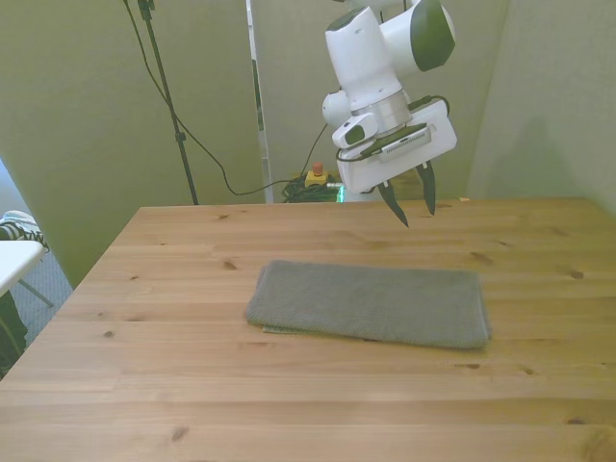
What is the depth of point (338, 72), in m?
0.57
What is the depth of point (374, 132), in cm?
57.8
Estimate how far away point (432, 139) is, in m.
0.61
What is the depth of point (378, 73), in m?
0.55
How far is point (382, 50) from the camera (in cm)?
54.5
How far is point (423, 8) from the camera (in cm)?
56.4
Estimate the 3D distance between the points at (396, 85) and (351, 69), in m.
0.07
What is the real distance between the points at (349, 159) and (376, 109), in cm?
8.4
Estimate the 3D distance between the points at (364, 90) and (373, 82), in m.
0.02
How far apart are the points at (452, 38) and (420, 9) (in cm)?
6.6
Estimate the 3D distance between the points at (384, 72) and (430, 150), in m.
0.15
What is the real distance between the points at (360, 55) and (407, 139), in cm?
15.1
